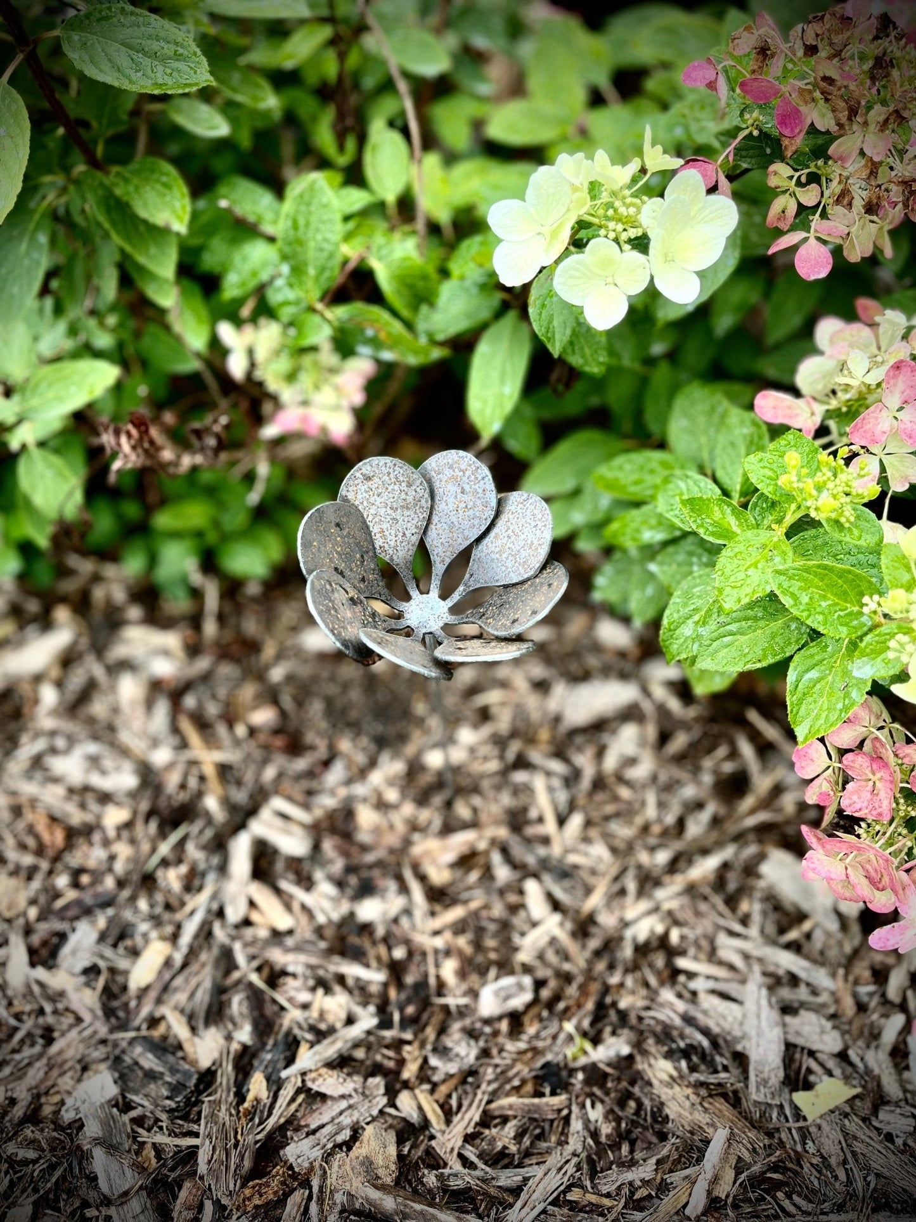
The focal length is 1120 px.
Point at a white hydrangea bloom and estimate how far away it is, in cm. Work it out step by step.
Position in the image: (685, 234)
Edges: (672, 300), (698, 174)
Size in pixels = √((698 − 672)² + (300 − 174)²) = 129 px
Physical size ≈ 4.5 cm
Distance from the camera = focal length × physical size ÷ size in pixels = 1120 × 4.5 ÷ 129 = 39.1 cm
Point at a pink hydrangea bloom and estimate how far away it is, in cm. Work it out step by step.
Position in the image: (868, 786)
Edges: (860, 752), (881, 821)
Size in pixels = √((881 − 860)² + (821 − 752)²) = 72 px
Physical size ≈ 2.5 cm
Distance from the camera = focal length × physical size ÷ size in pixels = 1120 × 2.5 ÷ 72 = 38.9 cm
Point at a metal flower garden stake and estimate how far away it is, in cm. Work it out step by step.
Position in the image: (444, 531)
Edges: (299, 555), (566, 572)
Size in pixels = √((566 − 299)² + (572 − 555)²) = 268 px
Physical size ≈ 10.2 cm
Distance from the camera = focal length × physical size ÷ size in pixels = 1120 × 10.2 ÷ 268 = 42.6 cm
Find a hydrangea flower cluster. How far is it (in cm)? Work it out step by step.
Position in the image: (612, 233)
Edges: (497, 234), (736, 222)
Size in pixels = √((736 − 497)² + (234 − 222)²) = 239 px
Physical size ≈ 8.4 cm
Distance from the camera = focal length × physical size ÷ size in pixels = 1120 × 8.4 ÷ 239 = 39.4 cm
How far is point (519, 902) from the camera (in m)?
0.514
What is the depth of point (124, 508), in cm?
62.4
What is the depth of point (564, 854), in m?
0.533
